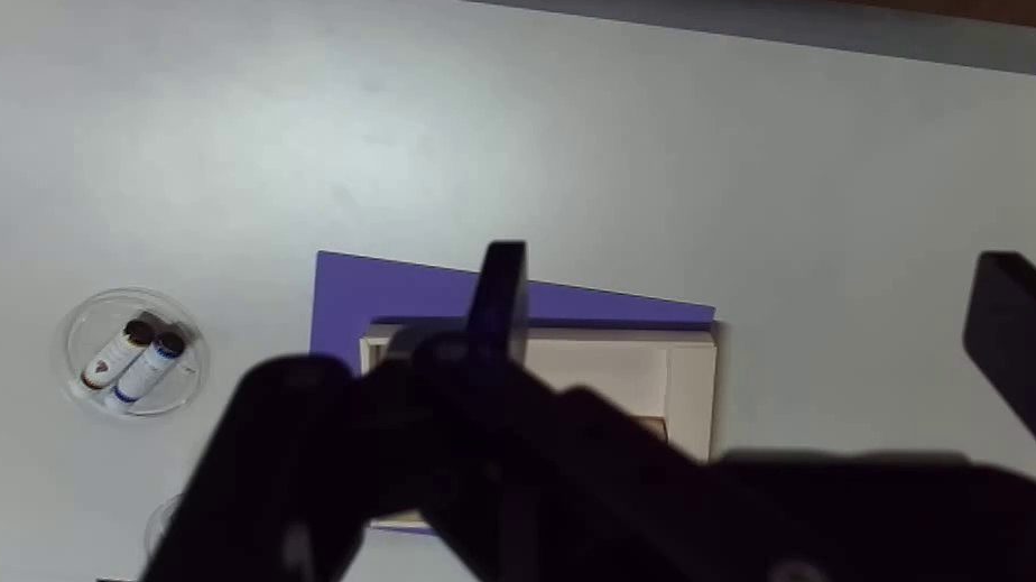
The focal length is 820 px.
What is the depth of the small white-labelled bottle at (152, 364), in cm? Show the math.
True size ≈ 8.1 cm
Edges: (113, 408), (178, 335)
Apparent size = sqrt((178 - 113)^2 + (408 - 335)^2) = 98 px
Depth = focal length * true size / apparent size = 820 * 8.1 / 98 = 67.8 cm
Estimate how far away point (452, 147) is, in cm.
64.1
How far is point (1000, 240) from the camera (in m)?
0.67
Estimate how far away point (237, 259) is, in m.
0.66
